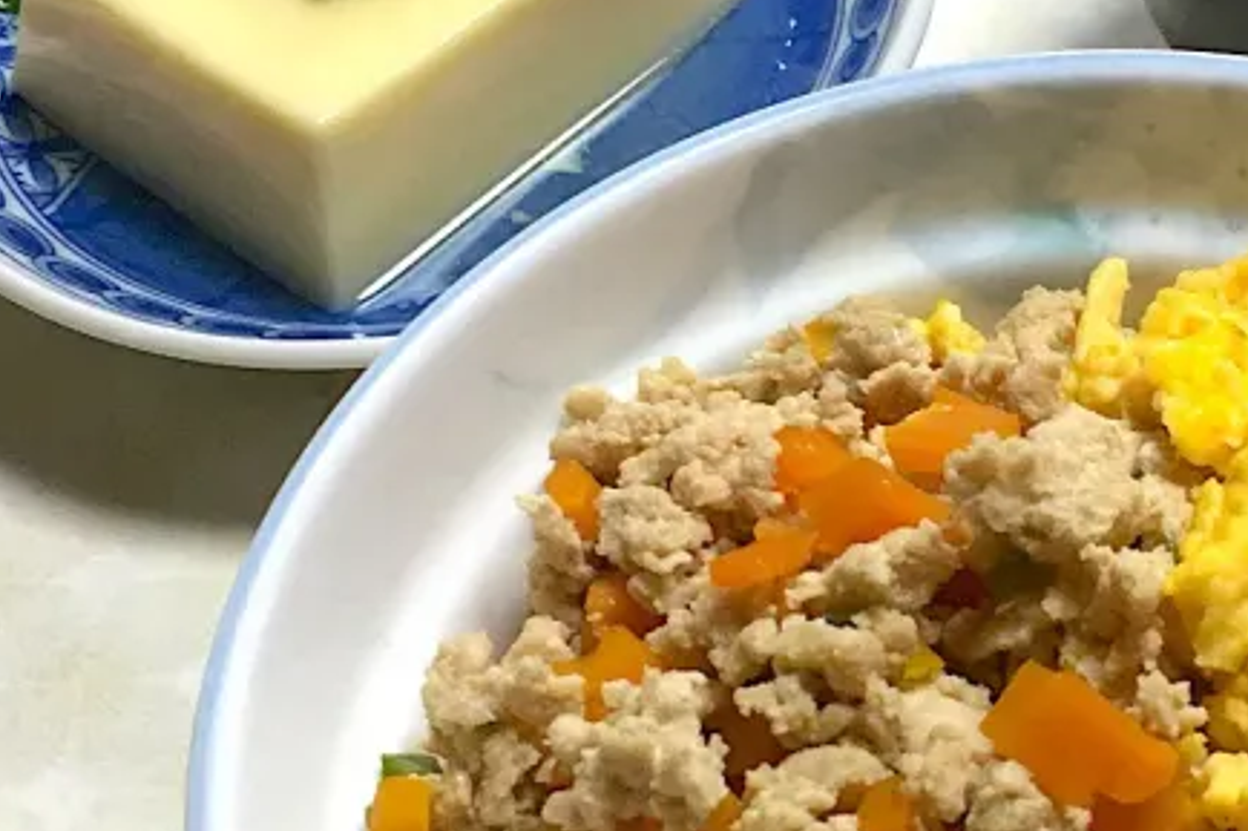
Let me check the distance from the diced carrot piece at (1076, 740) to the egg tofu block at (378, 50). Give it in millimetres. approx 146 millimetres
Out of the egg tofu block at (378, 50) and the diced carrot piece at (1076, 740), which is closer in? That would be the diced carrot piece.
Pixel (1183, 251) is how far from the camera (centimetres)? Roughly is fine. It's 35 centimetres away.
